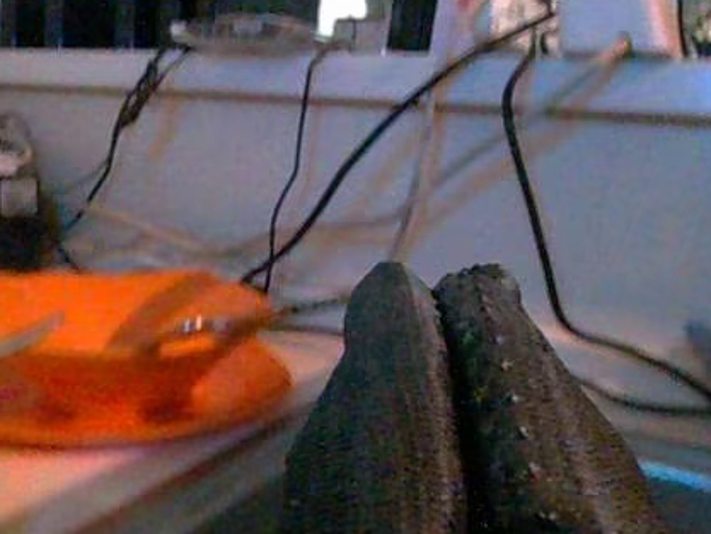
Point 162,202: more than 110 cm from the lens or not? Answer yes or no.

No.

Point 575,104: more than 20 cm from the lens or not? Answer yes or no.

Yes.

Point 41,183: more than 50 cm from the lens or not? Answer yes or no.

Yes.

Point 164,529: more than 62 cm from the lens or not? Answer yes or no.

No.

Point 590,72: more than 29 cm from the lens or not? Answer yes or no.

Yes.

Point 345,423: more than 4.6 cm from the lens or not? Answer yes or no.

Yes.

